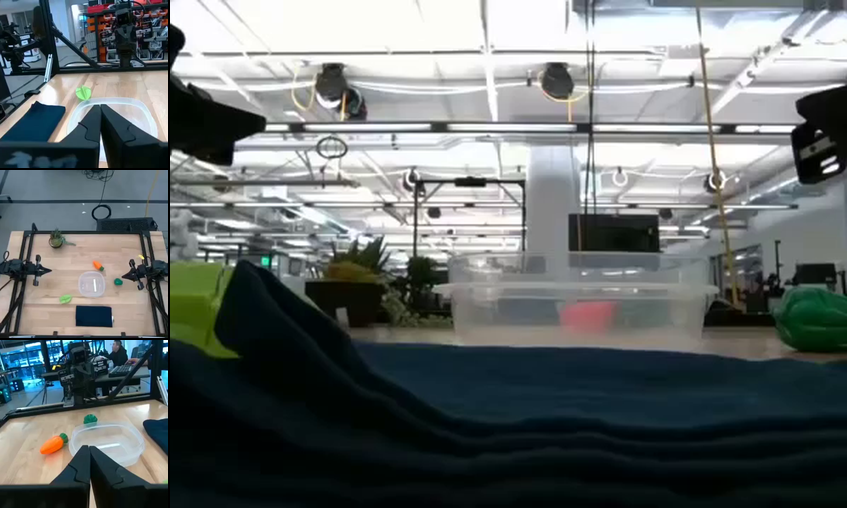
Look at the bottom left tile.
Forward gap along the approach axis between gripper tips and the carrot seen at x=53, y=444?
0.293 m.

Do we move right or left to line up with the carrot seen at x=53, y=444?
Left.

